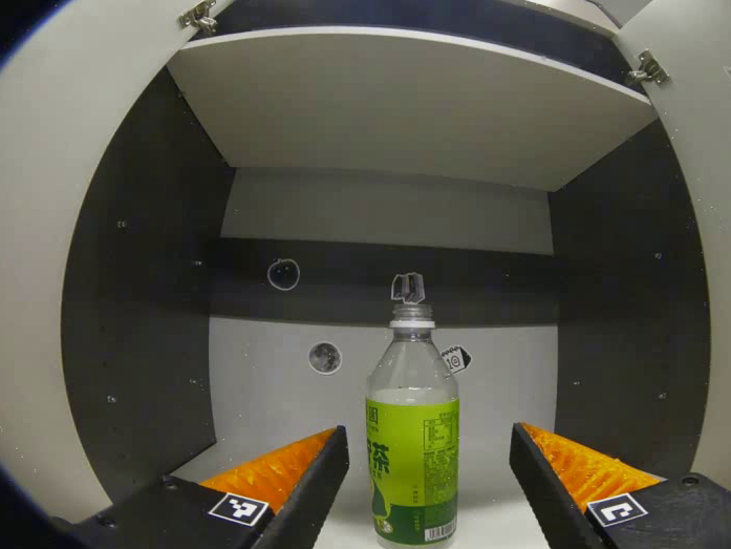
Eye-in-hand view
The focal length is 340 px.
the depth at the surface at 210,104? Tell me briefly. Somewhere near 11.3 inches.
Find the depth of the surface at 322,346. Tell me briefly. Its depth is about 15.5 inches.
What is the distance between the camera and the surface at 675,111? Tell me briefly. 6.7 inches, roughly.
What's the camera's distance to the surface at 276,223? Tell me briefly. Depth: 16.6 inches.
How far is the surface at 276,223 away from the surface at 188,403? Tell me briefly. It comes to 10.5 inches.
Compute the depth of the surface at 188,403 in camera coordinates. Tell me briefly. Depth: 12.3 inches.
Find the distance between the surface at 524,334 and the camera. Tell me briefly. The camera is 15.9 inches from the surface at 524,334.
